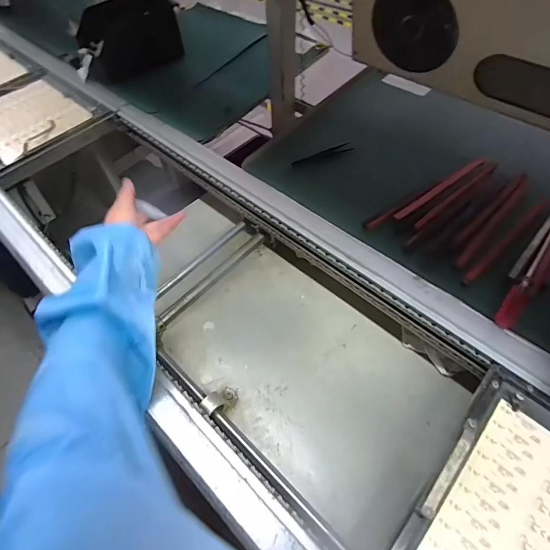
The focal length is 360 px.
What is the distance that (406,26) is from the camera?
0.462 m

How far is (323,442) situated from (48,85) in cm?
97.8

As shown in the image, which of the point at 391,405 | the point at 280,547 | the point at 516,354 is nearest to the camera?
the point at 280,547

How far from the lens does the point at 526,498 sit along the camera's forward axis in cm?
37.5

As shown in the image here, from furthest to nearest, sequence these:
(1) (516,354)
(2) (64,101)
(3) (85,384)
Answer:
1. (2) (64,101)
2. (1) (516,354)
3. (3) (85,384)

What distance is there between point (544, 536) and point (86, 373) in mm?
446

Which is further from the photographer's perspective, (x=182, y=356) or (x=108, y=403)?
(x=182, y=356)

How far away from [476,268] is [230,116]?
21.35 inches

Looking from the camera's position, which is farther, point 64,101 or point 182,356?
point 64,101

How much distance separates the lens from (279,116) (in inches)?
30.06

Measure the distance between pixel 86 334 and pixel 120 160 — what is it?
1.014 meters

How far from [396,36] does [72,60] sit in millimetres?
809

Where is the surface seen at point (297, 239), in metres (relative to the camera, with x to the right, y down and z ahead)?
(0.035, -0.057, 0.577)

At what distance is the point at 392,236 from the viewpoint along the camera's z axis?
1.862 ft

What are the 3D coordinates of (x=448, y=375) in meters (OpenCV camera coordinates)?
(0.247, 0.143, 0.535)

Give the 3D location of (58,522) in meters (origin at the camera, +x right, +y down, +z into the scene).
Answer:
(-0.129, 0.147, 0.217)

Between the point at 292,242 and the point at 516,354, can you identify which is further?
the point at 292,242

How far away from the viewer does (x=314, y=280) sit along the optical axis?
0.646m

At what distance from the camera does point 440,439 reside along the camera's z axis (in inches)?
19.23

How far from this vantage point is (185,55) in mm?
866

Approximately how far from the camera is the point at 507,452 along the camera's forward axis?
1.304 ft

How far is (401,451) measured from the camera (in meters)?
0.483

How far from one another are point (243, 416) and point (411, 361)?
0.849 feet
